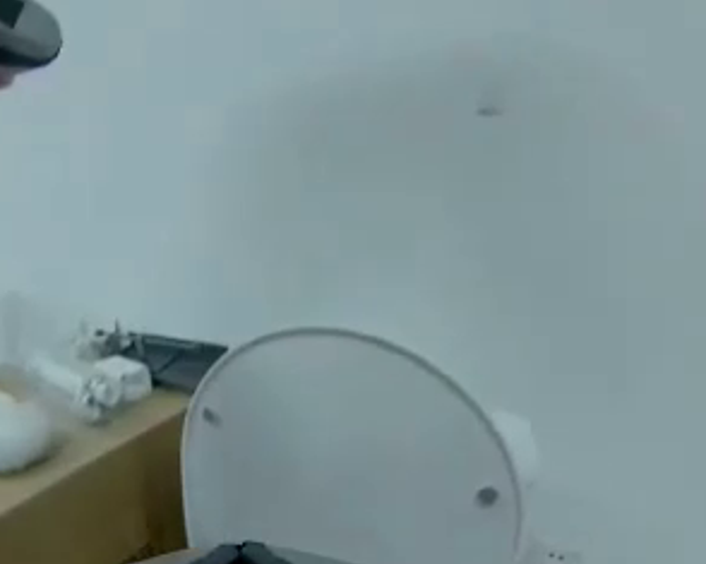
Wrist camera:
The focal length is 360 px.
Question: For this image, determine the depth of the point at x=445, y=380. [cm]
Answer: 27.6 cm

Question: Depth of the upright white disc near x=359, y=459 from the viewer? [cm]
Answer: 29.3 cm

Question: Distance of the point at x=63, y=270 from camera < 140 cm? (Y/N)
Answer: Y

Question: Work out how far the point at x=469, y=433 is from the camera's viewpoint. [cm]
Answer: 26.3 cm

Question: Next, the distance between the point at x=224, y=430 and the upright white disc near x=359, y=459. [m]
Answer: 0.147 m

